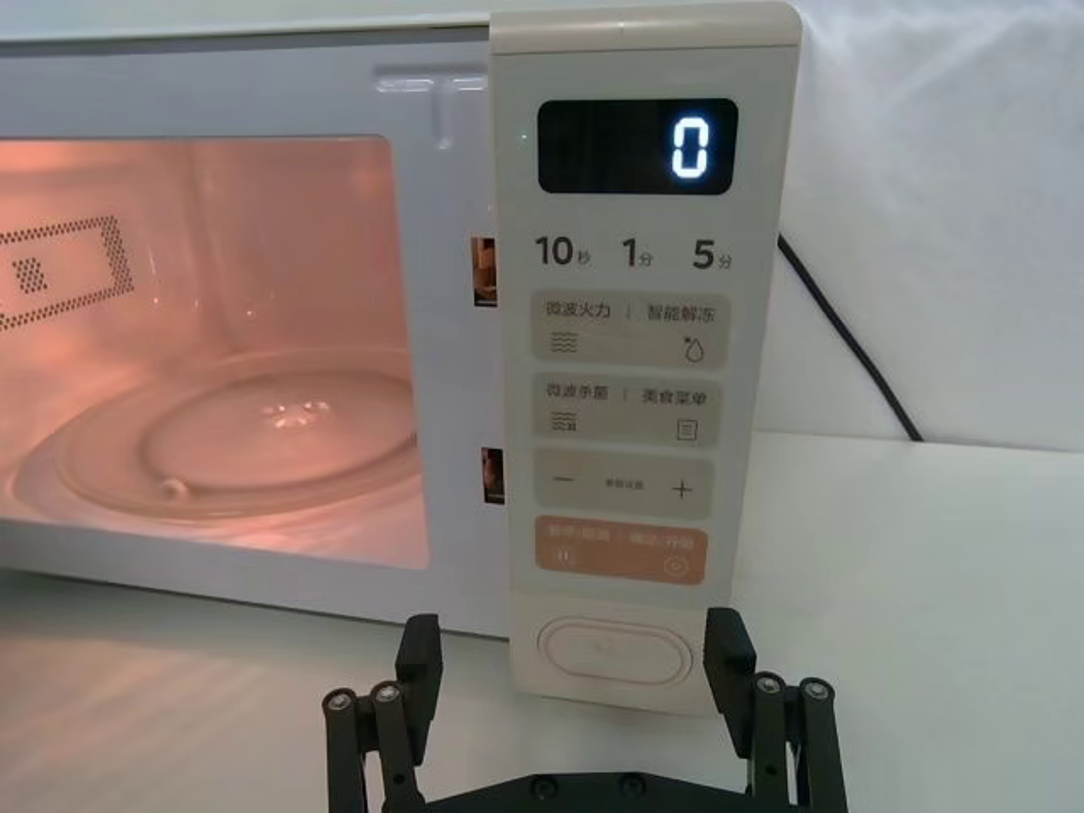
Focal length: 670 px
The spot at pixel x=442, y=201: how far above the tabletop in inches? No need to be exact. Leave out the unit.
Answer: 8
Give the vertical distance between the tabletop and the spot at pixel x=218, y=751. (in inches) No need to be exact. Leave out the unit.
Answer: 0
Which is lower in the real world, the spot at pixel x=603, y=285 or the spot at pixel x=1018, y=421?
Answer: spot at pixel x=1018, y=421
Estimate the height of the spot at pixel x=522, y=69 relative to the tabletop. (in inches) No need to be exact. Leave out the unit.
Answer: 9
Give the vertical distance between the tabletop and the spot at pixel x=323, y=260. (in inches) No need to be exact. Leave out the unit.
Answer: 5
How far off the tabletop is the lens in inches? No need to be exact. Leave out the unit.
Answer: 9
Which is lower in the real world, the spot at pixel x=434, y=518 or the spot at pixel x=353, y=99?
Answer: spot at pixel x=434, y=518
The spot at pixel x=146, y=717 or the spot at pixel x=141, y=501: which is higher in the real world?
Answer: spot at pixel x=141, y=501
